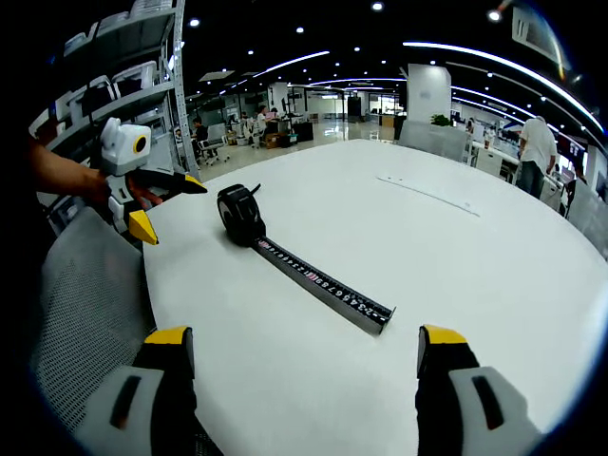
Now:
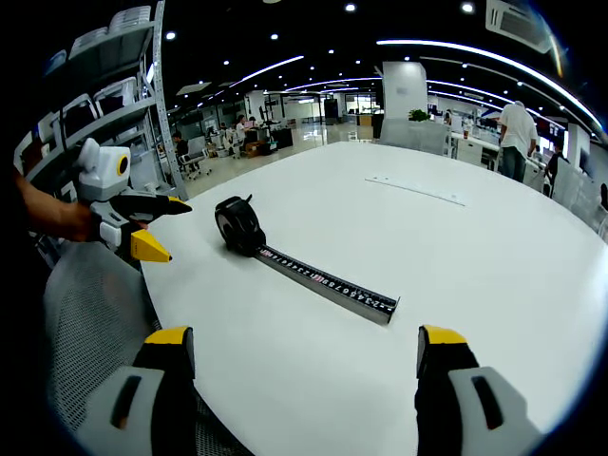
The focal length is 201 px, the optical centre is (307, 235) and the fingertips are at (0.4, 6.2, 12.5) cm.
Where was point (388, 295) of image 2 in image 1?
[382, 304]
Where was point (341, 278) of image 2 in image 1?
[336, 279]
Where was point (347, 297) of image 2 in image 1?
[339, 301]
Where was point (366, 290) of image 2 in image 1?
[361, 295]
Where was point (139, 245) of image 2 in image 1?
[133, 226]
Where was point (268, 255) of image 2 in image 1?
[265, 246]
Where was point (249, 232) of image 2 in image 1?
[248, 221]
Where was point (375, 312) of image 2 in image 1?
[367, 320]
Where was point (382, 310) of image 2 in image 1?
[375, 319]
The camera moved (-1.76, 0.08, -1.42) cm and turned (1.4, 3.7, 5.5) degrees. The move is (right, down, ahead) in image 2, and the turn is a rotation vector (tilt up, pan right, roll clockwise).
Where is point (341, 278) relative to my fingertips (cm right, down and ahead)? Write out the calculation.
In image 1: (336, 279)
Lens distortion: small
Without the rotation = (336, 279) rotated by (-1.4, -3.7, -5.5) degrees = (327, 281)
Disparity in x = 327 - 341 = -14 px
Pixels from centre = 327 - 307 = 20 px
Depth = (focal length * move right - pixels from centre * move ahead) / disparity = (201 * (-1.76) - 20 * (-1.42)) / (-14) = (-353.76 - (-28.4)) / (-14) = -325.36 / (-14) = 23.2 cm
Right of the camera ≈ 4.0 cm
Down from the camera ≈ 5.2 cm
From the fingertips = (right, down, depth) - fingertips = (4.0, 5.2, 23.2) - (0.4, 6.2, 12.5) = (3.6, -1.0, 10.7) cm
Would the fingertips close on that exact spot? no
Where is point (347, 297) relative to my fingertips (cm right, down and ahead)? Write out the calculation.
In image 1: (339, 301)
Lens distortion: small
Without the rotation = (339, 301) rotated by (-1.4, -3.7, -5.5) degrees = (332, 303)
Disparity in x = 332 - 347 = -15 px
Pixels from centre = 332 - 307 = 25 px
Depth = (focal length * move right - pixels from centre * move ahead) / disparity = (201 * (-1.76) - 25 * (-1.42)) / (-15) = (-353.76 - (-35.5)) / (-15) = -318.26 / (-15) = 21.2 cm
Right of the camera ≈ 4.4 cm
Down from the camera ≈ 6.9 cm
From the fingertips = (right, down, depth) - fingertips = (4.4, 6.9, 21.2) - (0.4, 6.2, 12.5) = (4.0, 0.7, 8.7) cm
Would the fingertips close on that exact spot? no
